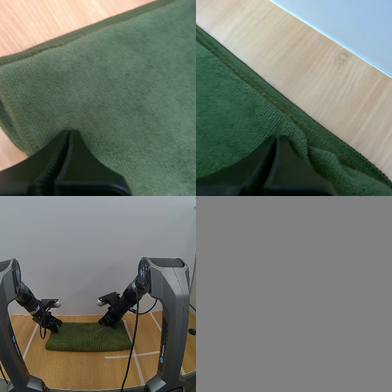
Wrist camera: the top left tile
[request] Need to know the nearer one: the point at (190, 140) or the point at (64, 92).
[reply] the point at (64, 92)
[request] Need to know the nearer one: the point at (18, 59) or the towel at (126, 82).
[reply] the point at (18, 59)
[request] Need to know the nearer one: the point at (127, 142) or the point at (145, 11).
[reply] the point at (127, 142)
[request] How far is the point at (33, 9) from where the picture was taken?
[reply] about 0.143 m
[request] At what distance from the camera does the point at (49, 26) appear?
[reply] about 0.146 m
